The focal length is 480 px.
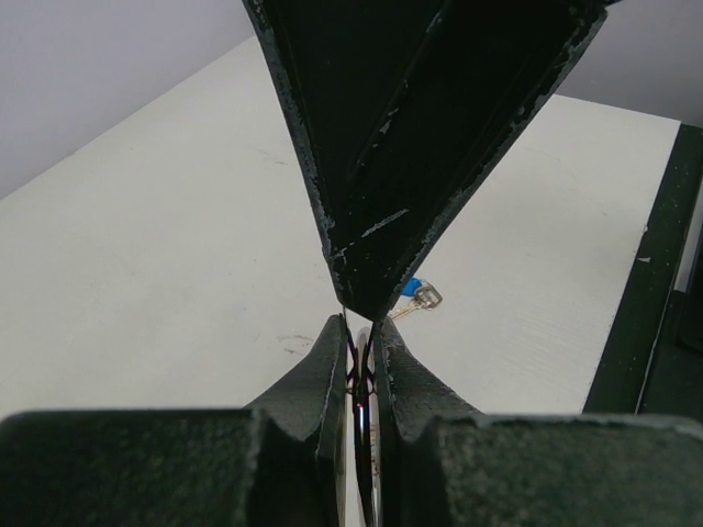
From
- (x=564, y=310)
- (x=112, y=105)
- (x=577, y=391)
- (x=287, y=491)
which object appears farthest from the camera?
(x=112, y=105)

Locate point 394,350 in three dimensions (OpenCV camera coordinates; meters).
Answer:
(0.010, 0.020, 0.110)

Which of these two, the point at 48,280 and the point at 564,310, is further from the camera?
the point at 48,280

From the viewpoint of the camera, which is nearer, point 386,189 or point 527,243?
point 386,189

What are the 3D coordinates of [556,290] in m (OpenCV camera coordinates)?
(0.189, 0.025, 0.430)

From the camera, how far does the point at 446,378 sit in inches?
15.22

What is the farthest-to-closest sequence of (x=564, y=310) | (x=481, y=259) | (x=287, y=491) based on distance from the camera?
(x=481, y=259) > (x=564, y=310) > (x=287, y=491)

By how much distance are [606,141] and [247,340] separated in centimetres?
47.6

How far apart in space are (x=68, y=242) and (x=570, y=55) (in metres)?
0.590

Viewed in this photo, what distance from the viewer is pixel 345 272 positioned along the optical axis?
116 mm

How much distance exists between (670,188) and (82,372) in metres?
0.623

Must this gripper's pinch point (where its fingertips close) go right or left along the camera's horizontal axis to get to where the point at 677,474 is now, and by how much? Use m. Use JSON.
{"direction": "right", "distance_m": 0.017}

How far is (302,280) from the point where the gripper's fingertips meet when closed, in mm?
327

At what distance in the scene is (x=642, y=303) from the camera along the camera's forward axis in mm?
415

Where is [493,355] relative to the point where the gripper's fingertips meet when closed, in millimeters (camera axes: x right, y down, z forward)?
(115, 57, 246)

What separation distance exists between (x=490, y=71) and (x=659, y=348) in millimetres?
390

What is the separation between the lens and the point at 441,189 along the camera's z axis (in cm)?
10.2

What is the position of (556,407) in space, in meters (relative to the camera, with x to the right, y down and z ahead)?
(0.158, 0.112, 0.359)

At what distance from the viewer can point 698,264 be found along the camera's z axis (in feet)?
1.388

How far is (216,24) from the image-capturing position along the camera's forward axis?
77.5 centimetres

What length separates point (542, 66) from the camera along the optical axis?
8.4cm

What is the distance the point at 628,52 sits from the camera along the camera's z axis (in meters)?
0.605

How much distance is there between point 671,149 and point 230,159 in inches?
21.16

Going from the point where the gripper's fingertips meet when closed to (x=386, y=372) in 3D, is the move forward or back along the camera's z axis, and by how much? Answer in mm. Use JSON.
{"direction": "back", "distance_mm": 54}

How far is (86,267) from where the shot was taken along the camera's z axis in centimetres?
51.9

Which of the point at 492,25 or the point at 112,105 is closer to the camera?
the point at 492,25

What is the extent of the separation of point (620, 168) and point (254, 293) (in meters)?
0.428
